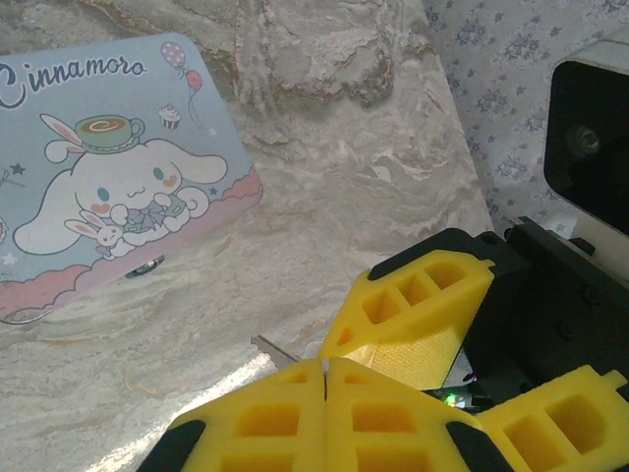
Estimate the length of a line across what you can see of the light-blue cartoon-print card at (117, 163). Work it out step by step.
Actual span ≈ 13.5 cm
Edges: (101, 44), (132, 268)
Span in pixels = √((132 − 101)² + (268 − 44)²) = 226 px
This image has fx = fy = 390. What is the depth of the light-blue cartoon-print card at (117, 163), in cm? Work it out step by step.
Distance from the camera = focal length × actual span ÷ span in pixels = 390 × 13.5 ÷ 226 = 23.3 cm
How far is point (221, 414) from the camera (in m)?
0.065
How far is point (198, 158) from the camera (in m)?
0.259
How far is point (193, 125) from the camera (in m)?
0.259
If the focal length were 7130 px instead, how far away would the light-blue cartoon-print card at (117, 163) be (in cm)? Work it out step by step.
Distance from the camera = focal length × actual span ÷ span in pixels = 7130 × 13.5 ÷ 226 = 425.9 cm
